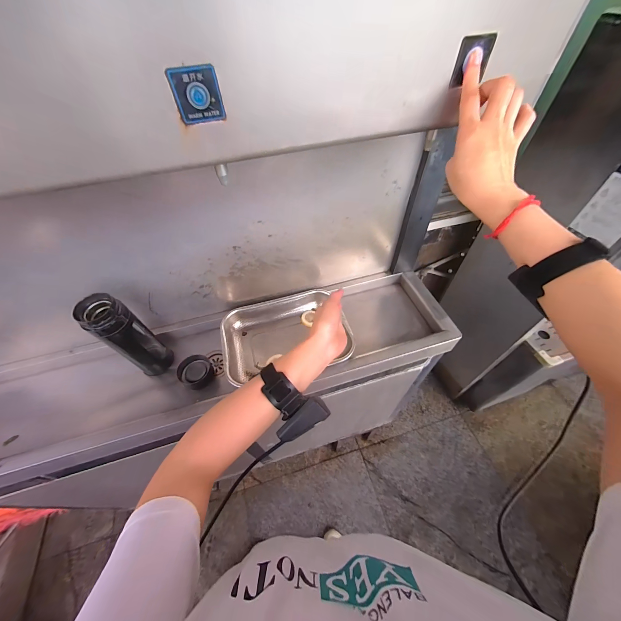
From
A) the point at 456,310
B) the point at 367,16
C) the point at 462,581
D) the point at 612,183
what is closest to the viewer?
the point at 462,581

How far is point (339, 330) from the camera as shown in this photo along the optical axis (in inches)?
15.39

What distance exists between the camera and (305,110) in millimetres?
598

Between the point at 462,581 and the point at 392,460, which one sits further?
the point at 392,460

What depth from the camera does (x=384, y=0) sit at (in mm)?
472

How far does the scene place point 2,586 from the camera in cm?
106.1

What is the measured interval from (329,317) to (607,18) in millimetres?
909

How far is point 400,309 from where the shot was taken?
773 mm

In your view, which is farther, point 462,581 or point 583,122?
point 583,122

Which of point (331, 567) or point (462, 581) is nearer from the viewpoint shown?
point (462, 581)

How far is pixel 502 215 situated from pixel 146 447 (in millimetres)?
734

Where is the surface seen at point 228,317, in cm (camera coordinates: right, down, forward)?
(-20.3, 1.7, 65.3)

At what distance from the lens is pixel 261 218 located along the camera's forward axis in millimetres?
512

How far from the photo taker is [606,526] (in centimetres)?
17.9

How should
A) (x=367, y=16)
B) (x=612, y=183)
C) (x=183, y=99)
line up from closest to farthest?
(x=183, y=99)
(x=367, y=16)
(x=612, y=183)

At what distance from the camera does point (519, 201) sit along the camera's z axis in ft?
0.881

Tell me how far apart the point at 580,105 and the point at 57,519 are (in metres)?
2.438

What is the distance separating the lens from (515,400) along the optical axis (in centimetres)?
142.8

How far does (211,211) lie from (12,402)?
2.214 ft

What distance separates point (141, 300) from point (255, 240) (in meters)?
0.279

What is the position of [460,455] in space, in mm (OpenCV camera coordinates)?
(743, 716, 1301)

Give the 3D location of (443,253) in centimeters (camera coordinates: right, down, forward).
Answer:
(63.0, -27.0, 125.0)

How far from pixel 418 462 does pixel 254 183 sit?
144.7cm
